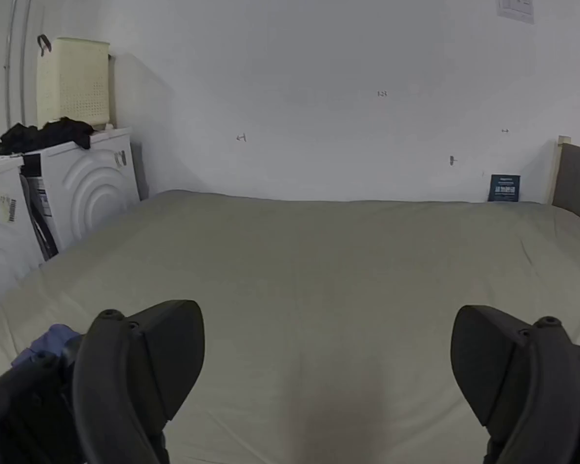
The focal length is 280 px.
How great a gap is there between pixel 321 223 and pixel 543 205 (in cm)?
105.9

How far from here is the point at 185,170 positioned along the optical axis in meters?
1.373

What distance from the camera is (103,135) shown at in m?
1.048

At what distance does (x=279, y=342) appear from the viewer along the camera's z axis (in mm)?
501

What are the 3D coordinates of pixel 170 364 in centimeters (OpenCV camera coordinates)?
(-4.0, 4.4, 8.1)

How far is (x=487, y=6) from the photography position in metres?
0.708

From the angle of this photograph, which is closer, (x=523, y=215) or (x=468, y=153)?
(x=523, y=215)

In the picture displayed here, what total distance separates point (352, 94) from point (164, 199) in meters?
0.976

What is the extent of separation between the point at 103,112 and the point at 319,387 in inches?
62.56

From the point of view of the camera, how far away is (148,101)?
1254 mm

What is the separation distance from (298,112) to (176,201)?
679 millimetres

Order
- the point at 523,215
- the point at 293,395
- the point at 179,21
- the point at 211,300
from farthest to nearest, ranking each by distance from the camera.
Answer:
the point at 179,21 → the point at 523,215 → the point at 211,300 → the point at 293,395

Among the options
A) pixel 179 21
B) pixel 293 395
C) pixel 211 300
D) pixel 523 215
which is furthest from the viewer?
pixel 179 21

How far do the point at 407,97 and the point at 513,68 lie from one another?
0.564 m

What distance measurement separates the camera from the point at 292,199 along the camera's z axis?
130.7 cm

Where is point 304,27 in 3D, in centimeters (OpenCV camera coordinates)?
(3.7, -86.4, 95.5)

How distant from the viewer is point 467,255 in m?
0.685

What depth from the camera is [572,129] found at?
826 millimetres

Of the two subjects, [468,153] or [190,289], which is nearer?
[190,289]

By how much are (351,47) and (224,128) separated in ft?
2.260

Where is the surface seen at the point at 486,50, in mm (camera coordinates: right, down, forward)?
(853, -776, 810)

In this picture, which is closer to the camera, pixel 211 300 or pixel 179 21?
pixel 211 300

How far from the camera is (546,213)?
82.1 centimetres
